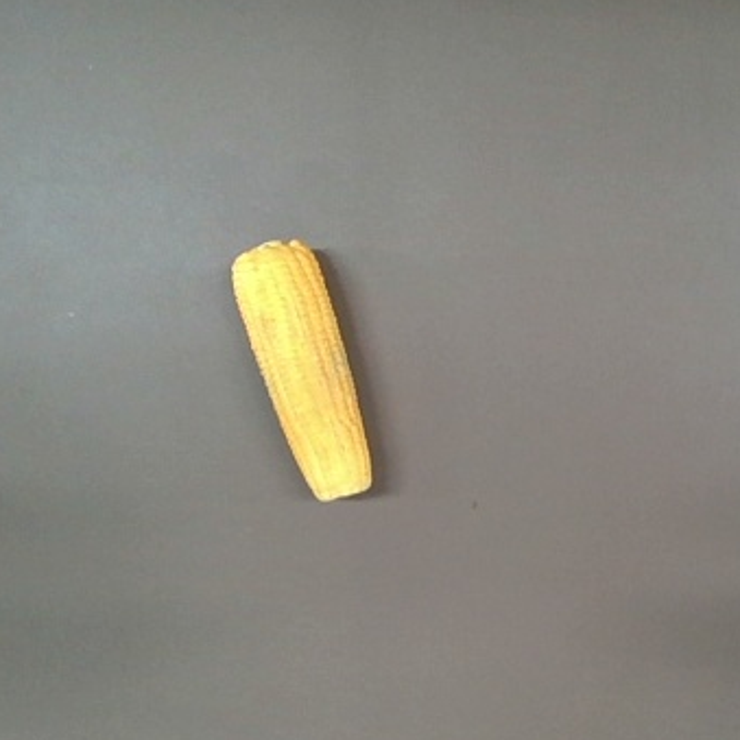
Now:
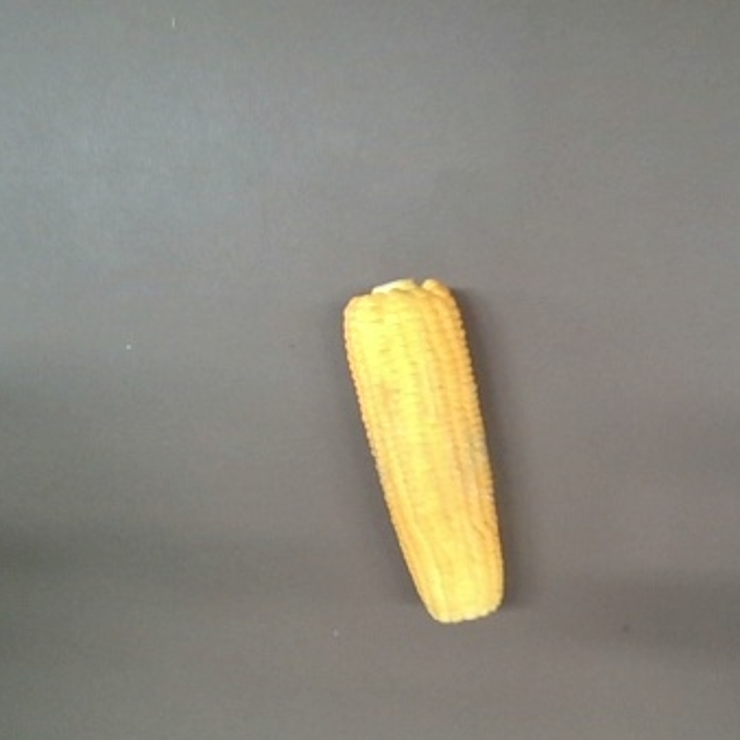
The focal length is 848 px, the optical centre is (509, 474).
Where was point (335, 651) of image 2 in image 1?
[249, 544]
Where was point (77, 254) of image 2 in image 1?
[27, 245]
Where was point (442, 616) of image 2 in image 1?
[323, 495]
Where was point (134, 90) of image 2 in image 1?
[64, 118]
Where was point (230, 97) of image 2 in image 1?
[137, 118]
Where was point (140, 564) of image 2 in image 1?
[90, 487]
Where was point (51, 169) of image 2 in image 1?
[4, 181]
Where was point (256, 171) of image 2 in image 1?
[161, 172]
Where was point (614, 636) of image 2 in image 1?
[465, 511]
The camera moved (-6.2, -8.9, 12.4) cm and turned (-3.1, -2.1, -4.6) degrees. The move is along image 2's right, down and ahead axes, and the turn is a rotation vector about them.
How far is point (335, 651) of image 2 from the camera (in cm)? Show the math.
Match in image 1: (249, 544)
Lens distortion: small
With the camera's turn undone = (249, 544) rotated by (3.1, 2.1, 4.6) degrees = (280, 478)
Parallax in y = 478 - 651 = -173 px
Pixels from centre = 478 - 474 = 4 px
Depth = (focal length · move down - pixels from centre · move ahead) / parallax = (848 · (-8.9) - 4 · 12.4) / (-173) = (-7547.2 - 49.6) / (-173) = -7596.8 / (-173) = 43.9 cm
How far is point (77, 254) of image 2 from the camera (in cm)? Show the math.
Match in image 1: (27, 245)
Lens distortion: small
With the camera's turn undone = (27, 245) rotated by (3.1, 2.1, 4.6) degrees = (81, 163)
Parallax in y = 163 - 254 = -91 px
Pixels from centre = 163 - 474 = -311 px
Depth = (focal length · move down - pixels from centre · move ahead) / parallax = (848 · (-8.9) - (-311) · 12.4) / (-91) = (-7547.2 - (-3856.4)) / (-91) = -3690.8 / (-91) = 40.6 cm
